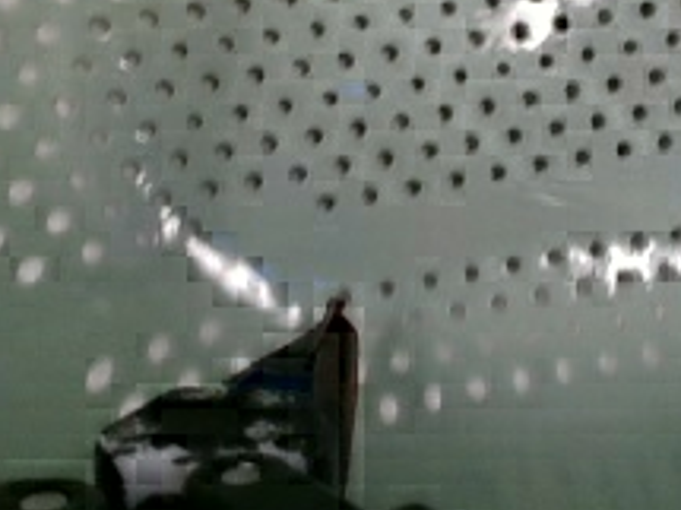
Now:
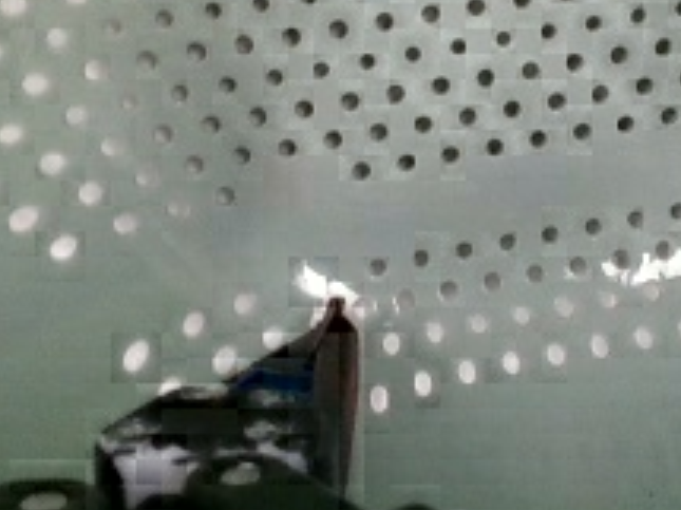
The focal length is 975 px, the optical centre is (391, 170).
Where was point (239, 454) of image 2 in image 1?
on the gripper
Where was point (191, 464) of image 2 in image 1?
on the gripper
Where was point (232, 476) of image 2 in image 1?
on the gripper
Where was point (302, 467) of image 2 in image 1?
on the gripper
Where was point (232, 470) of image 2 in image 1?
on the gripper
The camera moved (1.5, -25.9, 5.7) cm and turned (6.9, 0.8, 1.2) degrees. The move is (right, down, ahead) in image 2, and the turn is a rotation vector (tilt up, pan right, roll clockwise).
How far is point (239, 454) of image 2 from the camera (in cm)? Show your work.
Match in image 1: it moves with the camera, so can't triangulate
Depth by eye: about 10.6 cm
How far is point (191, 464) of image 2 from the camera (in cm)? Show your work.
Match in image 1: it moves with the camera, so can't triangulate
Depth by eye: about 10.6 cm
